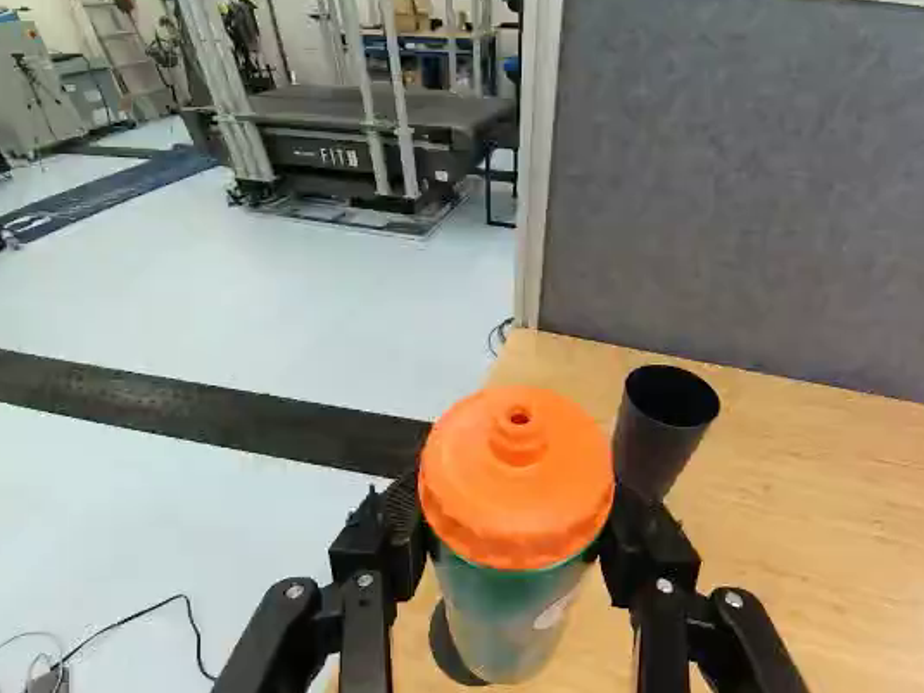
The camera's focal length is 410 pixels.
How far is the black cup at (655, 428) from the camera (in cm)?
38.1
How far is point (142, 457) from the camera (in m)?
1.405
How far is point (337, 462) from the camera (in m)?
1.396
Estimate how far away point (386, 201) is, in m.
2.682
